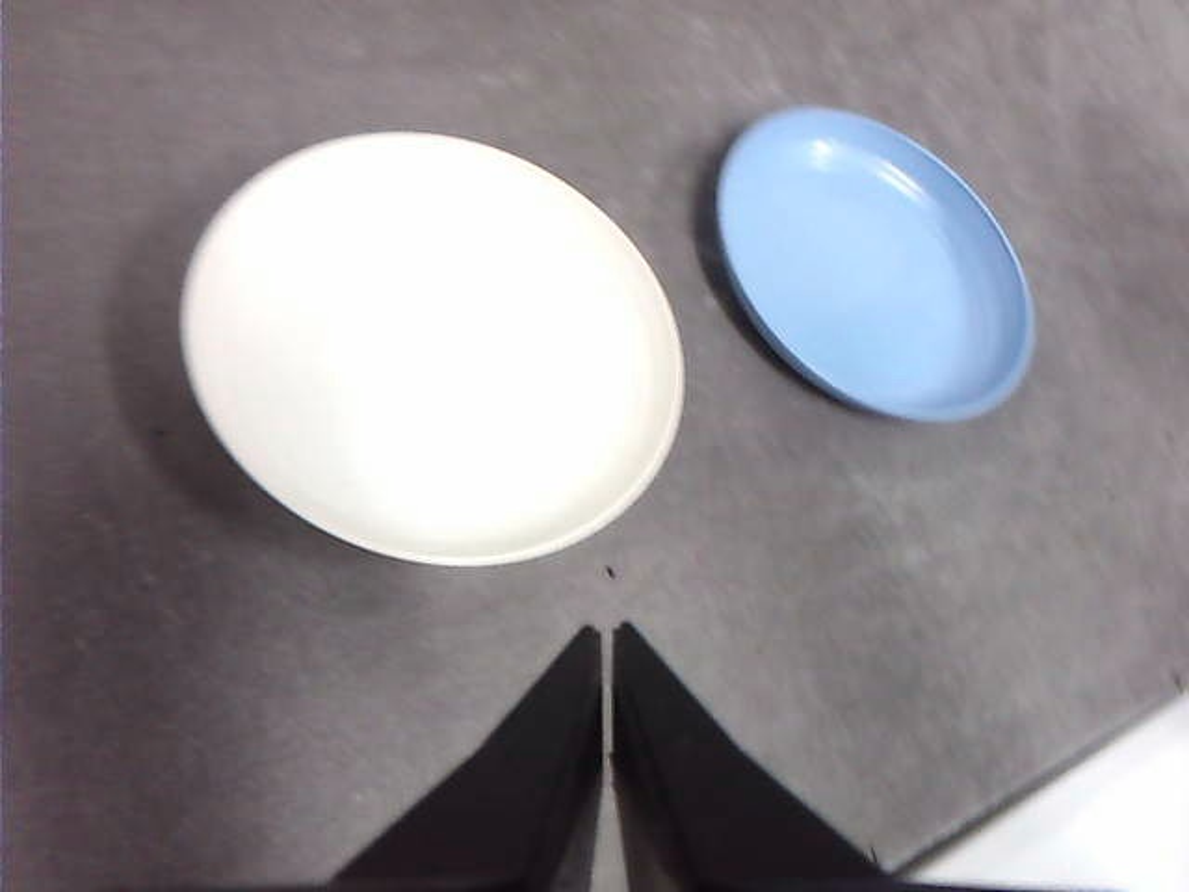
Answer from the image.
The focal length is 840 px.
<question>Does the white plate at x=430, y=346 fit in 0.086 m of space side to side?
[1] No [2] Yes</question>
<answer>[1]</answer>
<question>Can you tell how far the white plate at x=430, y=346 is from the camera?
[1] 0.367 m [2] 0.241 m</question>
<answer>[1]</answer>
